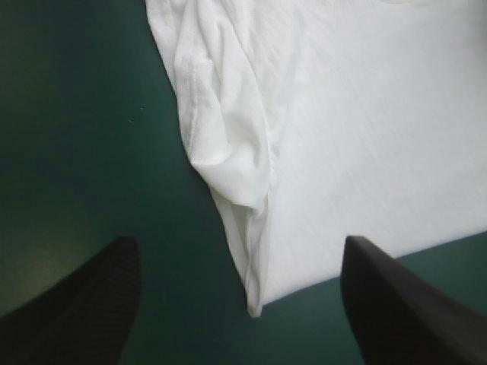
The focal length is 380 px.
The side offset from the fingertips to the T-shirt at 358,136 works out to 9.7 centimeters right.
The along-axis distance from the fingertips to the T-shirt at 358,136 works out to 19.5 centimeters.
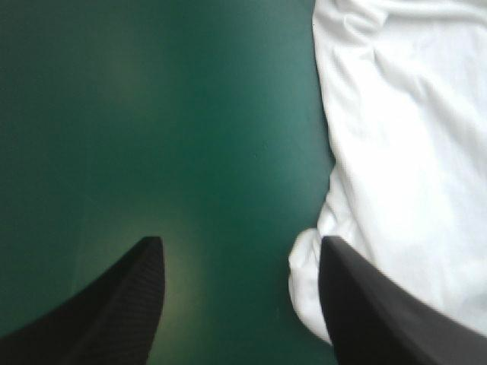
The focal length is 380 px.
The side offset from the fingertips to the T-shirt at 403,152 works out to 13.6 centimeters right.
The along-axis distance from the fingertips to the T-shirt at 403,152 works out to 19.5 centimeters.
